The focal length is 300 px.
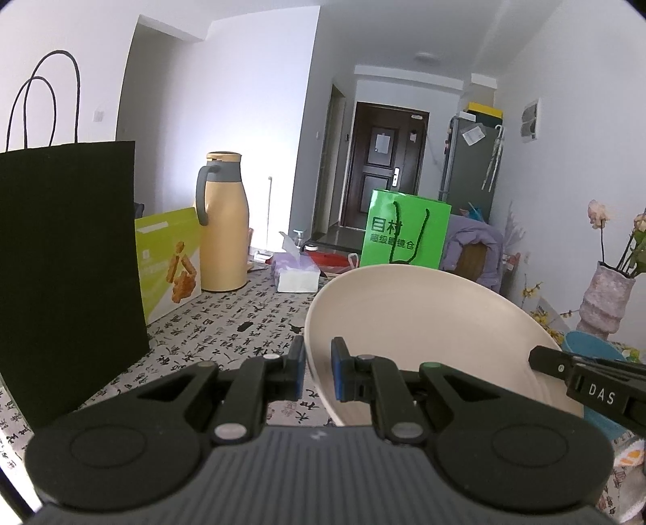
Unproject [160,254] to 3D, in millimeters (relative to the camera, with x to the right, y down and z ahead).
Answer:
(-312, -28, 532)

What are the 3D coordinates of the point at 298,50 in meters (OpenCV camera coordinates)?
(-0.228, -2.276, 2.546)

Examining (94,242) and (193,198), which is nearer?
(94,242)

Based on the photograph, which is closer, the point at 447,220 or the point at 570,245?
the point at 447,220

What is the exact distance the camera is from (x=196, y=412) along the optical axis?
0.071 m

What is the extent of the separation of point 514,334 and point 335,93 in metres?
4.370

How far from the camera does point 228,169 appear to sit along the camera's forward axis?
651mm

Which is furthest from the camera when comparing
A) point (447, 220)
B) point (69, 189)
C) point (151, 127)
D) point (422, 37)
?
point (151, 127)

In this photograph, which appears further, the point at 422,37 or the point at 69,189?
the point at 422,37

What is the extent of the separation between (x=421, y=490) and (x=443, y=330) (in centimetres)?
20.3

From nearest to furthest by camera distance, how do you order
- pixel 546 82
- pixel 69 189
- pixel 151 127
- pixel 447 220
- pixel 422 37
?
pixel 69 189
pixel 447 220
pixel 546 82
pixel 422 37
pixel 151 127

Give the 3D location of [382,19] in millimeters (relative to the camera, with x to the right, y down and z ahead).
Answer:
(687, -2759, 2431)

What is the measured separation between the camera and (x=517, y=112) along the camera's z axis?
220.0cm

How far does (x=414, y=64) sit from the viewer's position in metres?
3.677

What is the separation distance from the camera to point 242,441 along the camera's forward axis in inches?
2.28

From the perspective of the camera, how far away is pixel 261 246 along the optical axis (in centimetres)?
337.3

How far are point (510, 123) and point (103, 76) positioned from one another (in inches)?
157.78

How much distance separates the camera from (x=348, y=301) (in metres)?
0.215

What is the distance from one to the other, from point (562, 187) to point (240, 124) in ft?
10.033

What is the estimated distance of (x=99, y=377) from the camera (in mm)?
341

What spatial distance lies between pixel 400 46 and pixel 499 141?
1.849 meters

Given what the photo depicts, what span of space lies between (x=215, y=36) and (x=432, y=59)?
2.905 meters

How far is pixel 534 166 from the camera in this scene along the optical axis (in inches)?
73.12
